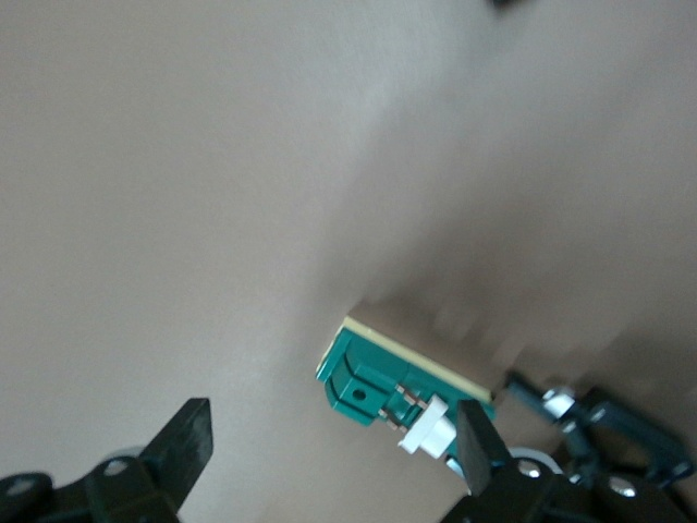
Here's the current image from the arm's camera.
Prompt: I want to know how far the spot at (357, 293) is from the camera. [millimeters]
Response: I'd say 294 mm.

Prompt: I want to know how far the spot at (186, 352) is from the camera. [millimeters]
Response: I'd say 329 mm.

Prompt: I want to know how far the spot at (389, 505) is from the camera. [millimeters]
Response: I'd say 350 mm.

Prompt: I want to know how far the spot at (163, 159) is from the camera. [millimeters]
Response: I'd say 285 mm.

